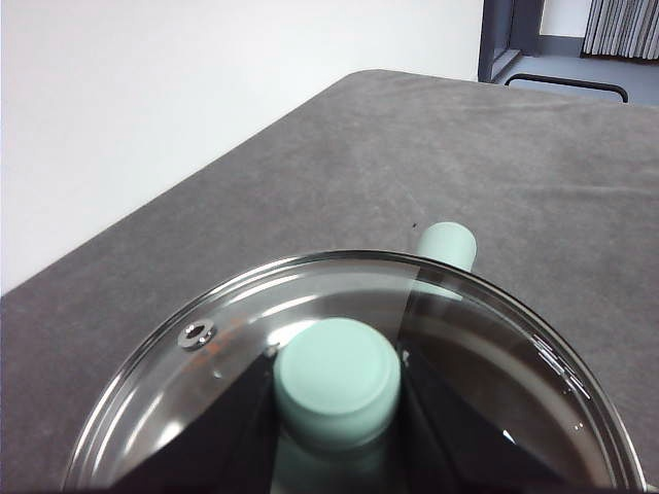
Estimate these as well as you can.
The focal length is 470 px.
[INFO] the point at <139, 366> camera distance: 15.8 centimeters.
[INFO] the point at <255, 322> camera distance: 17.0 centimeters.
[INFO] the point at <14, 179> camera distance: 41.9 centimeters.
